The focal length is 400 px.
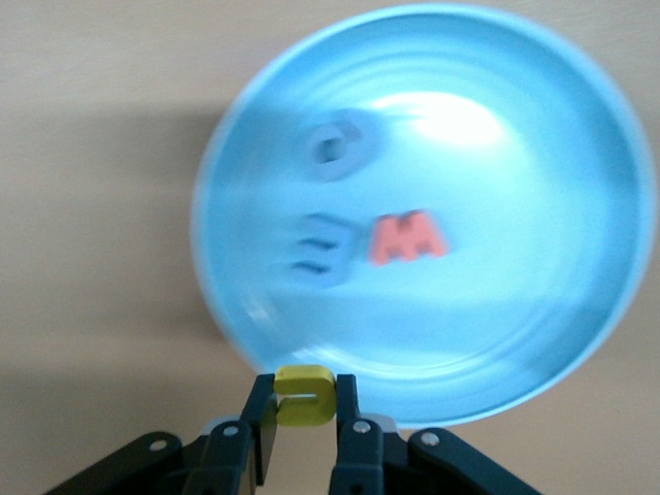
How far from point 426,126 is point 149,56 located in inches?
5.09

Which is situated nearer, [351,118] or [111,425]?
[351,118]

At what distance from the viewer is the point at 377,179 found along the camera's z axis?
18.7 centimetres

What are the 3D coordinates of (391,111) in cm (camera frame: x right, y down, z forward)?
(2.6, -6.0, 17.5)

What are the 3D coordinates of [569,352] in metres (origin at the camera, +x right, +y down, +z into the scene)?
(0.113, 0.049, 0.189)

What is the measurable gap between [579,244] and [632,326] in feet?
0.211

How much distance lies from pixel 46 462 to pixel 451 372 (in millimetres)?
284

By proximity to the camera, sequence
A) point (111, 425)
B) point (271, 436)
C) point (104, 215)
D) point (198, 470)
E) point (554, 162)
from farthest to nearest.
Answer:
point (111, 425) > point (104, 215) > point (554, 162) > point (271, 436) > point (198, 470)

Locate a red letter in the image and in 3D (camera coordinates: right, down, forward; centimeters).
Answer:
(408, 236), at (3.6, -0.6, 18.9)

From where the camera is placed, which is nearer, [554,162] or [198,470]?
[198,470]

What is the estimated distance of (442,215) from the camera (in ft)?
0.623

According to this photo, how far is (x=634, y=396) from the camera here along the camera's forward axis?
221 millimetres

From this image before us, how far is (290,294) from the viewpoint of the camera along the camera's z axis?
0.208m

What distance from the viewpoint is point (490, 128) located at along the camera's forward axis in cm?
17.4

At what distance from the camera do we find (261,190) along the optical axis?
0.622 feet

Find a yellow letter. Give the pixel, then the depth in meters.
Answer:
[304,396], 0.147 meters

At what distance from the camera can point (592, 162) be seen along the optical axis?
168mm

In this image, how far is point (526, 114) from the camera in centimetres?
16.8

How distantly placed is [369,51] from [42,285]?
0.218 metres
